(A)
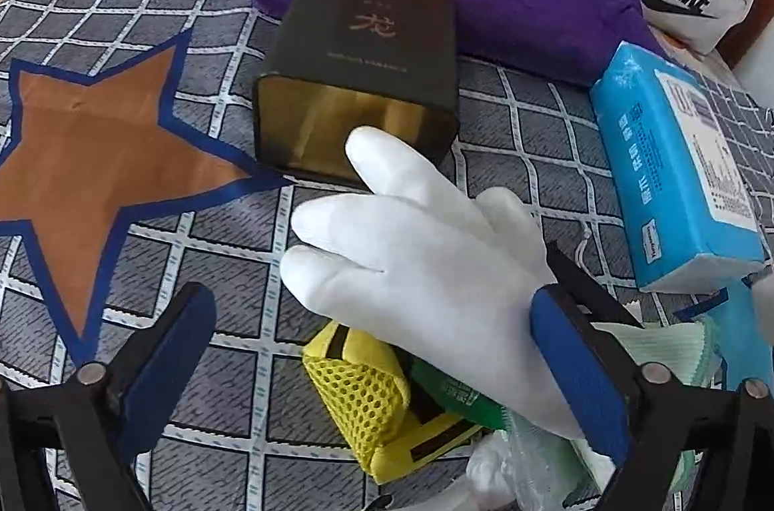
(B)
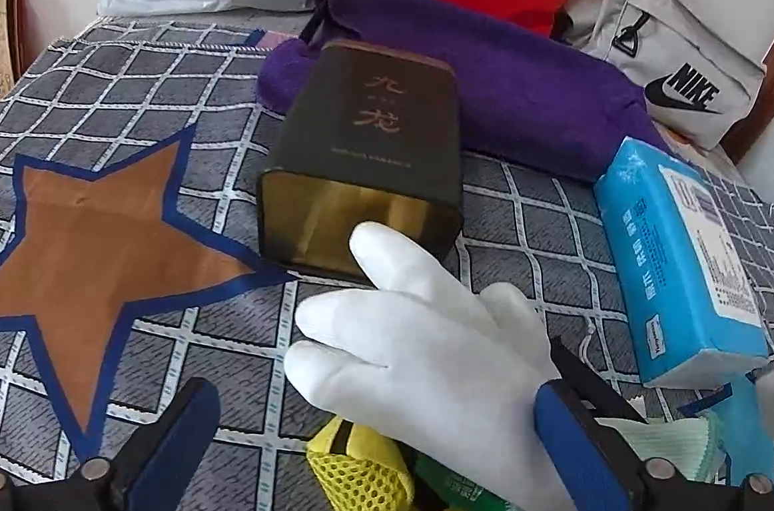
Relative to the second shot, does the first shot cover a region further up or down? Down.
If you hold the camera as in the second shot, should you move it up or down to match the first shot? Down.
